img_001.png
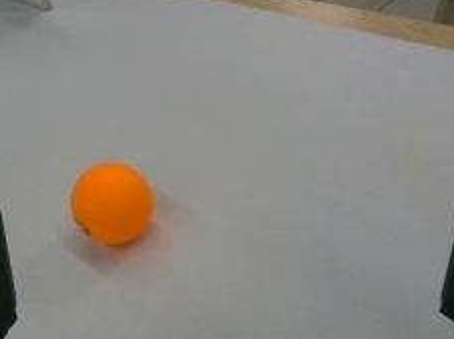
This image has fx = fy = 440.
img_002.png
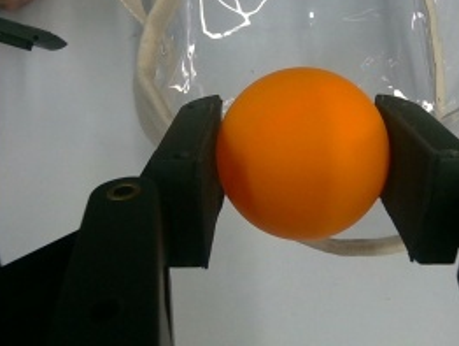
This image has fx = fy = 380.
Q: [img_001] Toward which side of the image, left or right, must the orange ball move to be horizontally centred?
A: right
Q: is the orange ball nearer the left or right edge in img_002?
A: right
